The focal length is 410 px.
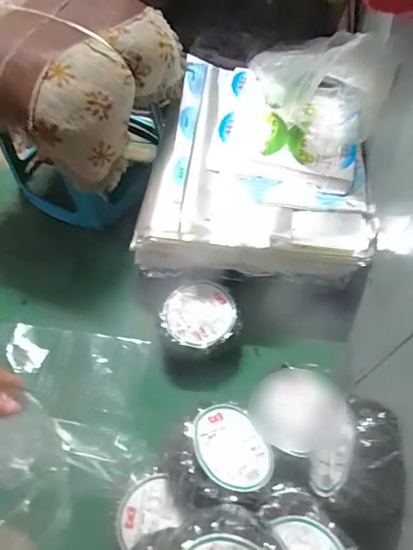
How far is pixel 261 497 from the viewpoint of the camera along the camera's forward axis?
0.642 m

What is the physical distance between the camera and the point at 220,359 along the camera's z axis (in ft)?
2.806

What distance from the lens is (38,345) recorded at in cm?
94.1

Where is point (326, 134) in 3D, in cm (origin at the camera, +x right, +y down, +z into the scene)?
(26.7, -31.1, 92.0)

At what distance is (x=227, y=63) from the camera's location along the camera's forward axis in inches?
45.77

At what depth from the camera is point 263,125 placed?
0.954 metres

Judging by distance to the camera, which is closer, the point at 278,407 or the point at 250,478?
the point at 250,478

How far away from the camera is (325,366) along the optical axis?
89.3 cm

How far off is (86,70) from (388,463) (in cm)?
84.5

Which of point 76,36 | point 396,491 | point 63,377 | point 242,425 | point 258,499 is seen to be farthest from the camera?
point 63,377

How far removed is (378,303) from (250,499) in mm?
418

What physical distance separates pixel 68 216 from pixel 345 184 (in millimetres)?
693

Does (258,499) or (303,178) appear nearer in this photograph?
(258,499)

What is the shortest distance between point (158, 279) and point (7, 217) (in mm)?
472

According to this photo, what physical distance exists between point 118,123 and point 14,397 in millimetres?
589

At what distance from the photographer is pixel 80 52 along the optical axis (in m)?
0.804

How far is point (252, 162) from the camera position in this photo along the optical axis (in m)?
0.914

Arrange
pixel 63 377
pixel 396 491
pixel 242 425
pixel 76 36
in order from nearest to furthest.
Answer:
pixel 396 491 → pixel 242 425 → pixel 76 36 → pixel 63 377

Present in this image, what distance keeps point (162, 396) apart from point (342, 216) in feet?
1.786

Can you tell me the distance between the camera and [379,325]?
768mm

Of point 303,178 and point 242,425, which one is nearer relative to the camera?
point 242,425

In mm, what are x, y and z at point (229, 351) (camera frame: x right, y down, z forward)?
(47, 157, 835)

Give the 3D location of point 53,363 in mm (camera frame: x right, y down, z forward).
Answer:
(-342, 198, 925)
